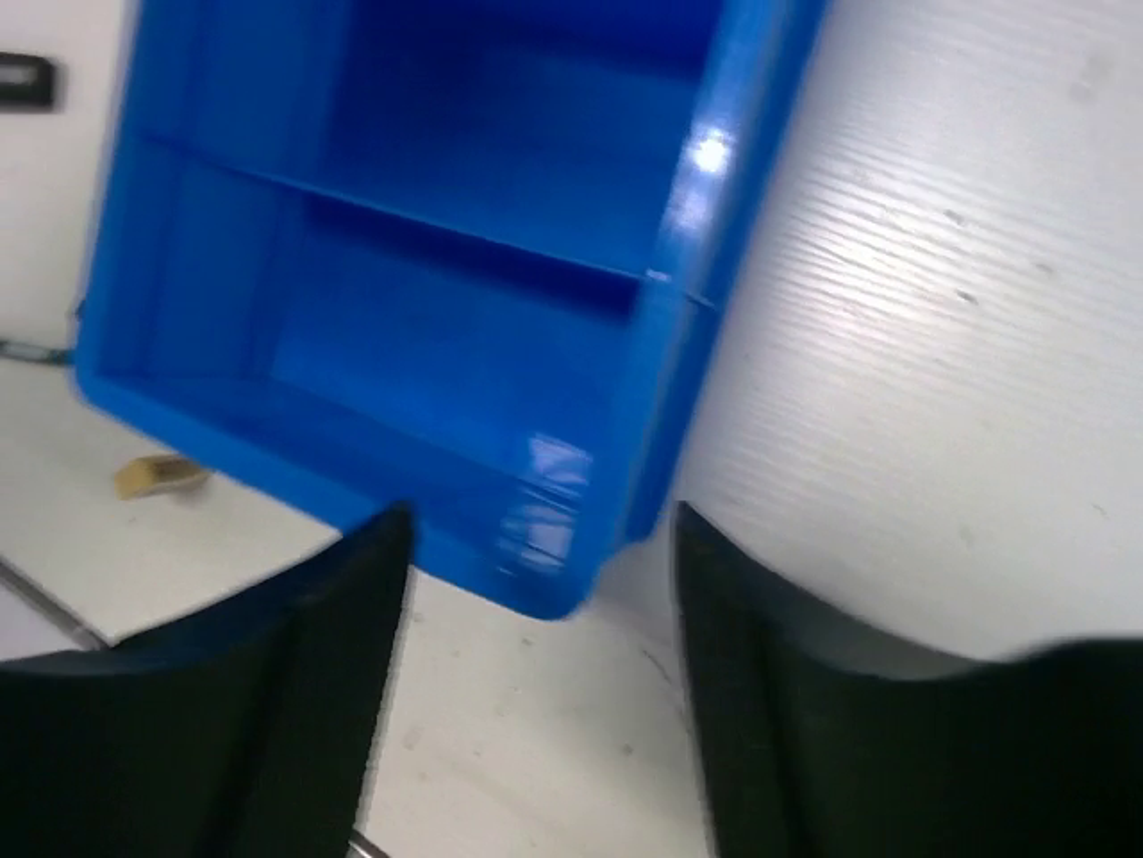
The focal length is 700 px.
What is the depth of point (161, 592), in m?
0.346
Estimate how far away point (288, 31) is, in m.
0.257
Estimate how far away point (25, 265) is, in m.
0.369
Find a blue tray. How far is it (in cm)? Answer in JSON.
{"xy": [418, 251], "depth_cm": 27.7}
